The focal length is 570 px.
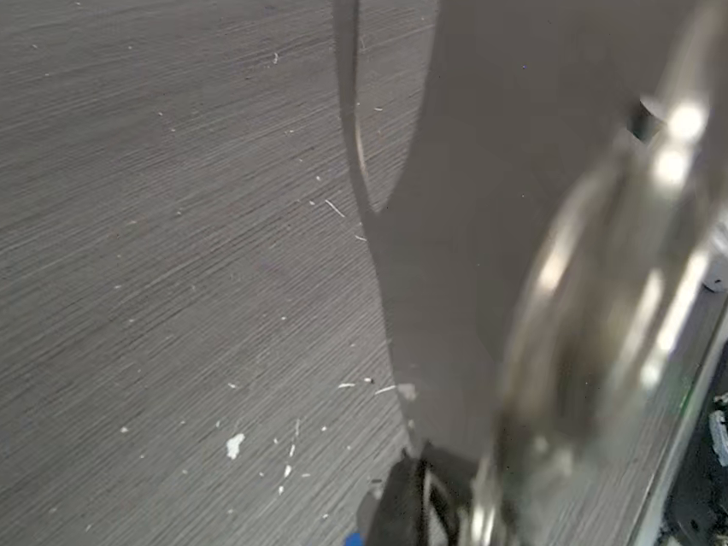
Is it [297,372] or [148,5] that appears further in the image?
[148,5]

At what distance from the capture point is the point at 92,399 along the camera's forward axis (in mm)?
296

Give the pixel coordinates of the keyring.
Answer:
[605,295]

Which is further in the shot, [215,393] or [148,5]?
[148,5]

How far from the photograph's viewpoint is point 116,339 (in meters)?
0.312

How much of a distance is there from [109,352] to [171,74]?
7.46 inches

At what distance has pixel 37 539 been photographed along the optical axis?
0.877 ft

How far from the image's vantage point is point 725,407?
1.326 ft

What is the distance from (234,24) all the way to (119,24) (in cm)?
8.3

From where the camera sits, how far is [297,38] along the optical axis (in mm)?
469

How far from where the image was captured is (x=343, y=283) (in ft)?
1.218

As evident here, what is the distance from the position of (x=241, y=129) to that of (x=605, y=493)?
1.064 ft

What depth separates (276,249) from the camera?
1.203 feet

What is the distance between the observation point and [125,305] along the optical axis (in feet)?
1.050

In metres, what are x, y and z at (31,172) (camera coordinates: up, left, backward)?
(0.055, 0.179, -0.336)

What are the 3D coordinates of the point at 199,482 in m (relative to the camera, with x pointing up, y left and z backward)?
(-0.086, 0.072, -0.295)

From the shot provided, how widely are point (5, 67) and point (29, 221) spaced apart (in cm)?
10.6

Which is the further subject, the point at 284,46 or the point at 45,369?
the point at 284,46
